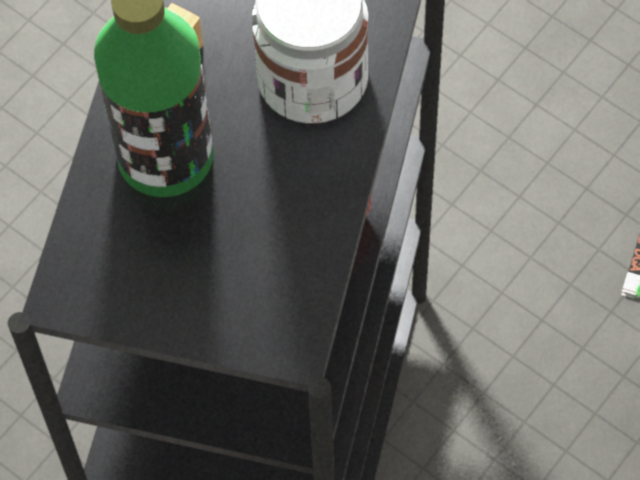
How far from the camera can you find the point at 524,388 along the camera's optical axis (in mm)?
1967

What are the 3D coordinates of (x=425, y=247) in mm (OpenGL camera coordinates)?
(96, -7, -1895)

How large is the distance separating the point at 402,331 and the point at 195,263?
67.1 centimetres

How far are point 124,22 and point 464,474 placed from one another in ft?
2.773

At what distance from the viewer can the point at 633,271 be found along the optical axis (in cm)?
200.6

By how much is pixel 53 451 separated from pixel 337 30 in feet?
2.539

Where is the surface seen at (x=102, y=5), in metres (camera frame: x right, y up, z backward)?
(-0.225, 0.243, -2.161)

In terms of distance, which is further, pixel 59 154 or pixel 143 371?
pixel 59 154

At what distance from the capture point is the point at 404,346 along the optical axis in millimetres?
1976

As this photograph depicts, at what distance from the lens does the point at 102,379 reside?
1.467 meters

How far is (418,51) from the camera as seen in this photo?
1579mm

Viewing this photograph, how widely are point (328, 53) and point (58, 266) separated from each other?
8.68 inches

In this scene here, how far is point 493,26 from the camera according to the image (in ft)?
7.023

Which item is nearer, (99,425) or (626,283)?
(99,425)

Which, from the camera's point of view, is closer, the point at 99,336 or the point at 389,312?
the point at 99,336

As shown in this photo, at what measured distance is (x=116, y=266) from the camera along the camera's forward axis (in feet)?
4.378

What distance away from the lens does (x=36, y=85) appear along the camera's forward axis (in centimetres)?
212.1

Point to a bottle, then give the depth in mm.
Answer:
(154, 97), 1240 mm
